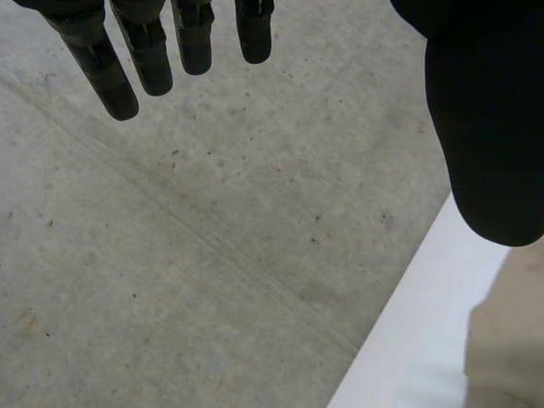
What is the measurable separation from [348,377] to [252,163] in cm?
36.5

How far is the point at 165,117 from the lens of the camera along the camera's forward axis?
2.067 feet

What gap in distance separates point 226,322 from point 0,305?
0.316m

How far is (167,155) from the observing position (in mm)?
609

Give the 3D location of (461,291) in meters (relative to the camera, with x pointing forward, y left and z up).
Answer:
(0.398, -0.206, -0.096)

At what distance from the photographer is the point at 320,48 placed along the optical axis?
73.1 cm

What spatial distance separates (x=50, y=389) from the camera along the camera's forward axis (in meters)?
0.476

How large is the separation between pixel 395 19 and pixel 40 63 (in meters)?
0.713

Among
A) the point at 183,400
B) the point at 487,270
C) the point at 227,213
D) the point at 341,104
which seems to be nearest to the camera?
the point at 487,270

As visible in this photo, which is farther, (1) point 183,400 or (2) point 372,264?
(2) point 372,264

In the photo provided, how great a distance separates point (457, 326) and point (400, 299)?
0.597 ft

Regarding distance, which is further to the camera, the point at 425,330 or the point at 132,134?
the point at 132,134

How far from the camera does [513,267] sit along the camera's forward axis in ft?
1.115

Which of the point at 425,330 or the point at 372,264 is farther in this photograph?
the point at 372,264

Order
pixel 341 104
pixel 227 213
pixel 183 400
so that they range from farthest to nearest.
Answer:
pixel 341 104 → pixel 227 213 → pixel 183 400

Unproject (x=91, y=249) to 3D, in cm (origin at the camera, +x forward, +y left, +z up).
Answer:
(54.1, 27.2, -6.9)

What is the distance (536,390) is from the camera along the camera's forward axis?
0.769 ft

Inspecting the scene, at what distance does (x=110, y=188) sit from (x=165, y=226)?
0.109 meters

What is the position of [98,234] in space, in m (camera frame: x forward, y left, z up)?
(0.550, 0.265, -0.046)

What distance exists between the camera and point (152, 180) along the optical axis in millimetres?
590

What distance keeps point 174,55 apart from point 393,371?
62.3 centimetres

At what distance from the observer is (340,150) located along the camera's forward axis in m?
0.662

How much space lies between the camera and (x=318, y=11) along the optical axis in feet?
2.504
